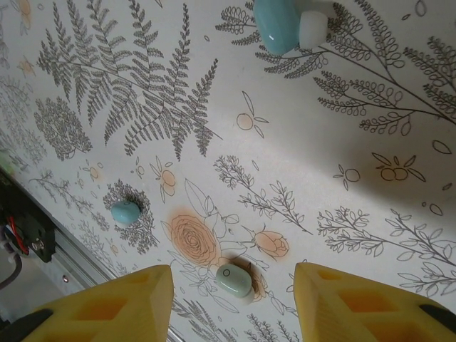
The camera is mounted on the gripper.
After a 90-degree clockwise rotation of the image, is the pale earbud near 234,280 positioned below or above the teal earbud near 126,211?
below
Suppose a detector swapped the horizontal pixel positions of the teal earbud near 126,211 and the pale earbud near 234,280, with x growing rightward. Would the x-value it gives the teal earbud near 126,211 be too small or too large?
too large
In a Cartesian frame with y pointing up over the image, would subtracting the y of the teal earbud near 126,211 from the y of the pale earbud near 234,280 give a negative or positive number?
negative
